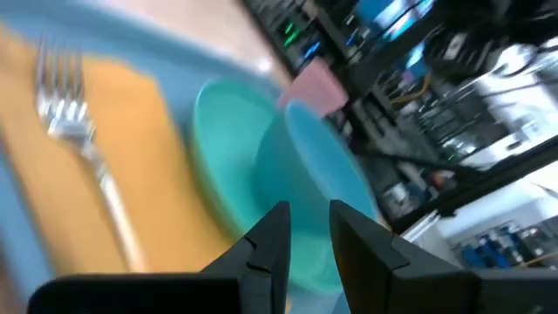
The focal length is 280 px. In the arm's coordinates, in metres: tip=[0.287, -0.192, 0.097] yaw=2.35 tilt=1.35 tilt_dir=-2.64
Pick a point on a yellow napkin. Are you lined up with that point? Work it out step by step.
Yellow napkin: at (183, 239)
Where the gripper would land if lowered vertically: (150, 289)
Offset right in the picture: about 0.010 m
Offset up in the picture: about 0.039 m
Picture right, in the arm's axes = (cos(yaw), sin(yaw)) = (cos(2.35), sin(2.35)) = (-0.703, 0.711)
Picture up, in the arm's axes = (-sin(yaw), cos(yaw)) = (-0.711, -0.703)
Move = offset right * picture right + offset up * picture up = 0.010 * (-0.703, 0.711) + 0.039 * (-0.711, -0.703) = (-0.035, -0.020) m
Target = tip + move = (0.287, -0.192) + (-0.035, -0.020) = (0.252, -0.212) m
Length of the move = sqrt((-0.035)^2 + (-0.020)^2) = 0.040 m
Lined up (within 0.02 m)? 0.040 >= 0.02, so no
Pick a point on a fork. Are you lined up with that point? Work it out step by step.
Fork: at (63, 112)
Where the gripper would land if lowered vertically: (150, 289)
Offset right in the picture: about -0.089 m
Offset up in the picture: about 0.071 m
Picture right, in the arm's axes = (cos(yaw), sin(yaw)) = (cos(2.35), sin(2.35)) = (-0.703, 0.711)
Picture up, in the arm's axes = (-sin(yaw), cos(yaw)) = (-0.711, -0.703)
Move = offset right * picture right + offset up * picture up = -0.089 * (-0.703, 0.711) + 0.071 * (-0.711, -0.703) = (0.012, -0.113) m
Target = tip + move = (0.287, -0.192) + (0.012, -0.113) = (0.299, -0.305) m
Length of the move = sqrt(0.012^2 + (-0.113)^2) = 0.114 m
Lined up (within 0.02 m)? 0.114 >= 0.02, so no
